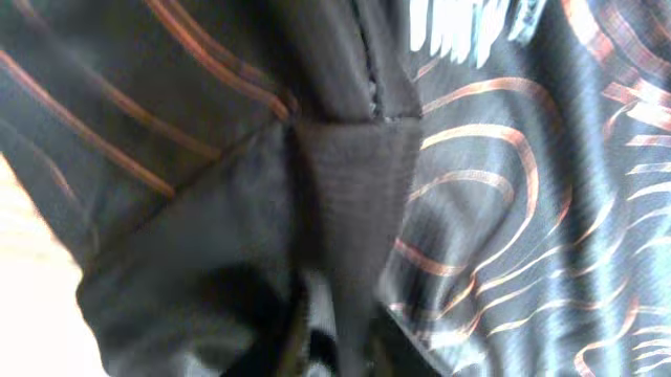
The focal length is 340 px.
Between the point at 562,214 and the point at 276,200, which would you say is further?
the point at 562,214

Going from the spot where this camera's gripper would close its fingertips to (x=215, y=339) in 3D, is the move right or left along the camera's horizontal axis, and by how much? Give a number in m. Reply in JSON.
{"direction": "left", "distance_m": 0.031}

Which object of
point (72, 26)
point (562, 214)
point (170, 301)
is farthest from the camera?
point (562, 214)

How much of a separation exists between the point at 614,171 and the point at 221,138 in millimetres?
113

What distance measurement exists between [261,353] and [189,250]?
33mm

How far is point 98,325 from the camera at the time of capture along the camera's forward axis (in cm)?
8.4

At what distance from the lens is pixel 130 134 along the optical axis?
0.07m

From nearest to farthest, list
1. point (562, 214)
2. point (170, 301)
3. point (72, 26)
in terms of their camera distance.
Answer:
point (72, 26) → point (170, 301) → point (562, 214)

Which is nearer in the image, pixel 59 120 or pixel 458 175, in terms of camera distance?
pixel 59 120

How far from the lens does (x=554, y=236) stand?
0.352ft

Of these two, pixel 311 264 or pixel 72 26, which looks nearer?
pixel 72 26

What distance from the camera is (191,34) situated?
67 mm

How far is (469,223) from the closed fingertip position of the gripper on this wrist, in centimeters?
4.5

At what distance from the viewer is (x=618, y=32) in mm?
87

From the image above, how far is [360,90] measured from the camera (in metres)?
0.07

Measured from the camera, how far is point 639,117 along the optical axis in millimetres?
98

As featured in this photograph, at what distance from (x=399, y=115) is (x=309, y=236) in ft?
0.12

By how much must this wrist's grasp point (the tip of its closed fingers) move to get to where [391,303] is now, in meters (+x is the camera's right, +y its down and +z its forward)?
(0.017, -0.001, 0.004)

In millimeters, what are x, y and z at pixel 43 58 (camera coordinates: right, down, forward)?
(-56, -25, 64)

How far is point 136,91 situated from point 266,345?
0.187 feet

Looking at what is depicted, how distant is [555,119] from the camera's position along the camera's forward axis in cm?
9.3

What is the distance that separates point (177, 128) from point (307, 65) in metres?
0.03

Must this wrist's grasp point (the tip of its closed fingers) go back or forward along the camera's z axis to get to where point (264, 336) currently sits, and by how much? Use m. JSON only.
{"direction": "back", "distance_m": 0.028}

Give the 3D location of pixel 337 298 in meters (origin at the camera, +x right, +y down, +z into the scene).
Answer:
(0.000, 0.029, 0.090)

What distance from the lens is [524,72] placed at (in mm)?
86

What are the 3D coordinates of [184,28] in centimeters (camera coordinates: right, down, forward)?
(-3.0, -3.2, 6.7)

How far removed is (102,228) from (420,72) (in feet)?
0.27
